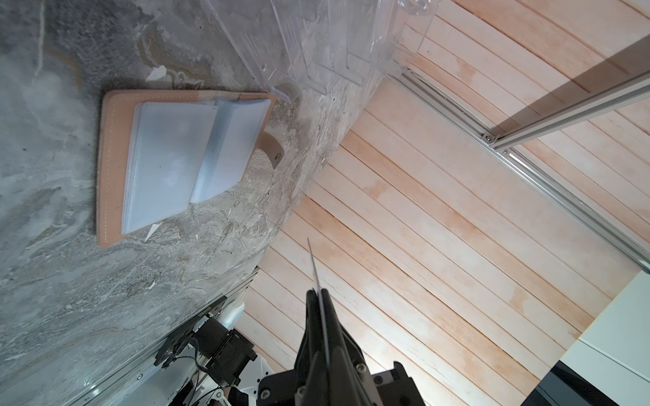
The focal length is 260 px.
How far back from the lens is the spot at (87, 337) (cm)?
Around 23.2 centimetres.
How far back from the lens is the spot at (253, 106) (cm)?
Around 22.6 centimetres.
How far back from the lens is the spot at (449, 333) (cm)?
Around 79.7 centimetres.
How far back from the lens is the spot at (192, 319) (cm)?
Around 49.9 centimetres.
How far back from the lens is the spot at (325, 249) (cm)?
Around 82.9 centimetres.
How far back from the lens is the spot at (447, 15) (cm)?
Around 52.4 centimetres.
